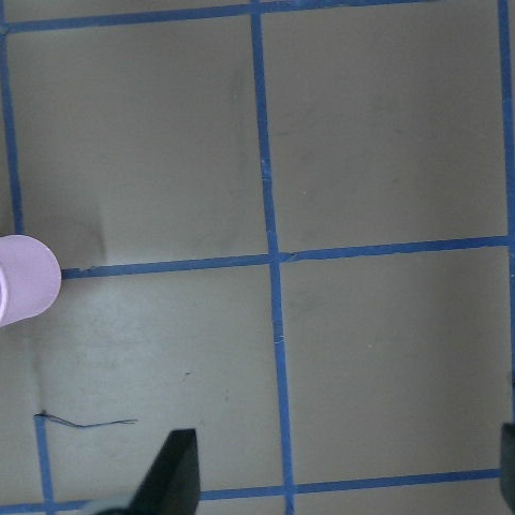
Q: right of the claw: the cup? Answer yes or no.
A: no
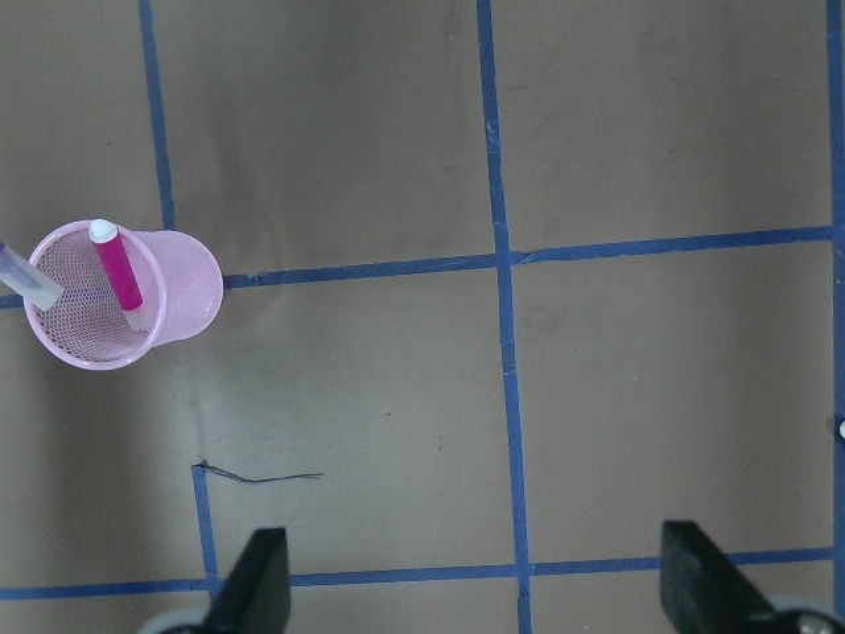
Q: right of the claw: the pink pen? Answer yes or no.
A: no
